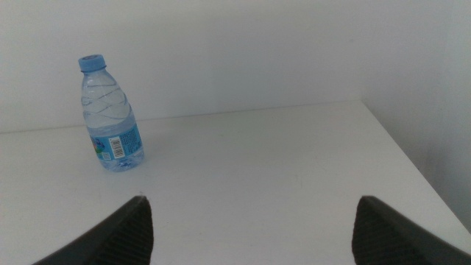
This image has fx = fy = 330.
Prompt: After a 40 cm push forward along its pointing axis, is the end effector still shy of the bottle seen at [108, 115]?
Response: No

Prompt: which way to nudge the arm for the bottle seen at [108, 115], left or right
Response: Should be left.

